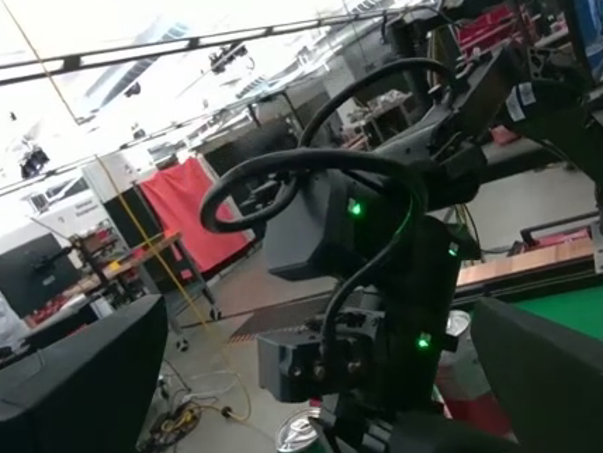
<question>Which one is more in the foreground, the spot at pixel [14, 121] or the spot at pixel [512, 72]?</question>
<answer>spot at pixel [512, 72]</answer>
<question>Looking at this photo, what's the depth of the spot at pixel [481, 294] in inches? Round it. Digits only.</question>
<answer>31</answer>
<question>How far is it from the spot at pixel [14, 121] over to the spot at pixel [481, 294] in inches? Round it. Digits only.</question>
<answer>191</answer>
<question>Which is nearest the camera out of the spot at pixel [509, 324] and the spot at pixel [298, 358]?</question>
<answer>spot at pixel [509, 324]</answer>
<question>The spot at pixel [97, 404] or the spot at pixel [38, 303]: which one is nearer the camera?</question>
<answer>spot at pixel [97, 404]</answer>
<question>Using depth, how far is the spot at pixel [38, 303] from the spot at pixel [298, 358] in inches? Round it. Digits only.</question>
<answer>129</answer>
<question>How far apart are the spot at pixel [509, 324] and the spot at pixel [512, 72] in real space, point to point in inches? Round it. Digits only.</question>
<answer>15</answer>
